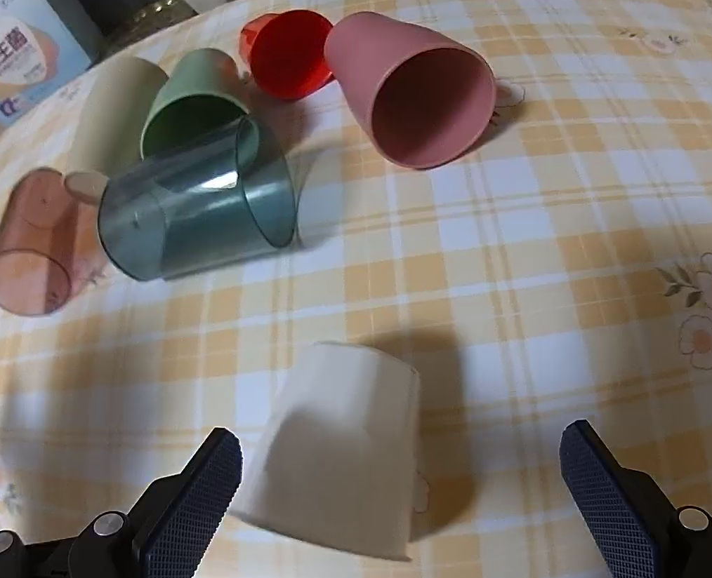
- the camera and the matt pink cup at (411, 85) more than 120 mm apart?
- yes
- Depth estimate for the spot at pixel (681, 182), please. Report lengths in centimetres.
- 19.1 cm
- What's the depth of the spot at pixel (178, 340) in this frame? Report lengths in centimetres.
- 22.2 cm
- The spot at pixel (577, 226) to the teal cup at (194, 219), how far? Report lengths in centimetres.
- 18.4 cm
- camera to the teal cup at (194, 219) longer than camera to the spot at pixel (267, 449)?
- yes
